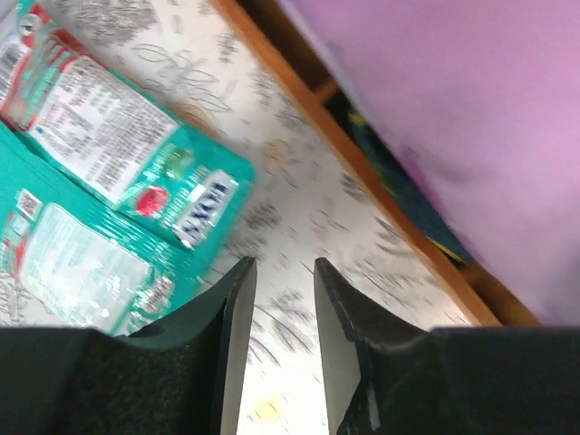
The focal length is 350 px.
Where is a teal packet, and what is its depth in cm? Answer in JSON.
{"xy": [75, 112], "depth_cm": 16.9}
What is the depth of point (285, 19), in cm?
17.1
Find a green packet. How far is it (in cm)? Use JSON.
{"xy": [101, 272], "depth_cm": 18.0}
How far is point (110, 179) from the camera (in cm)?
16.8
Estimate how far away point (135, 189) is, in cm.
16.8
